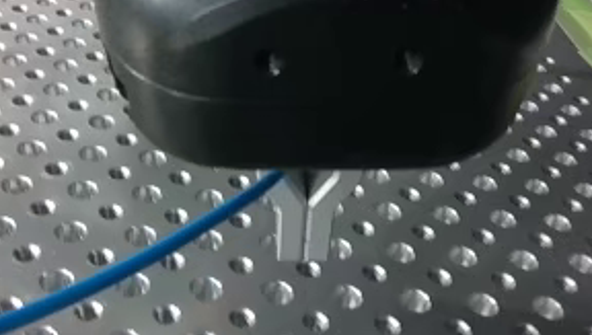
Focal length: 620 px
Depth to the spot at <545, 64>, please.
32.9 cm
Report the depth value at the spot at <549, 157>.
25.6 cm
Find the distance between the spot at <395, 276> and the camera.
18.5 cm
